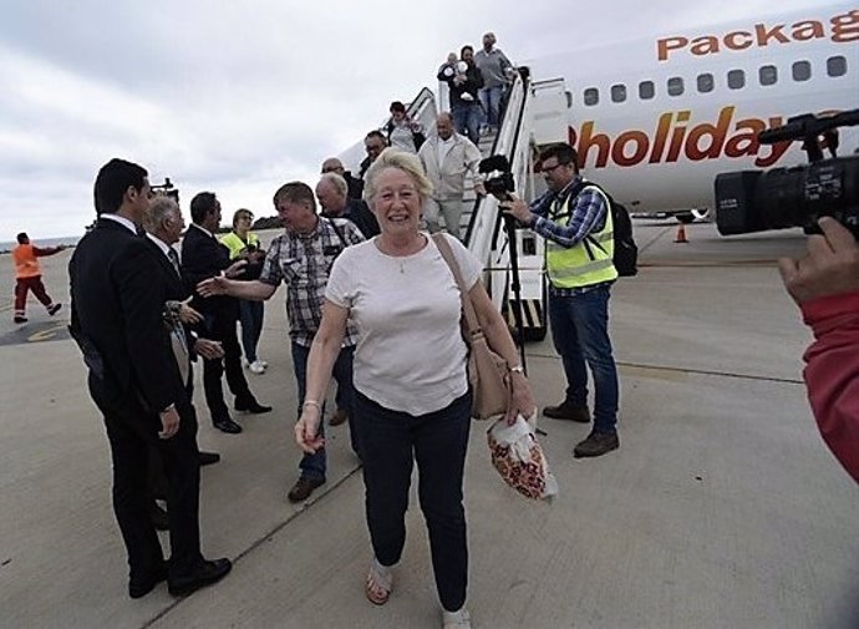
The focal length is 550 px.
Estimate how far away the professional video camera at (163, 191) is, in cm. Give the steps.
Edges: (150, 190), (179, 190)
True size ≈ 20.4 cm
Size in the image = 179 - 150 = 29 px
Distance = focal length · true size / size in the image = 550 · 20.4 / 29 = 386.9 cm
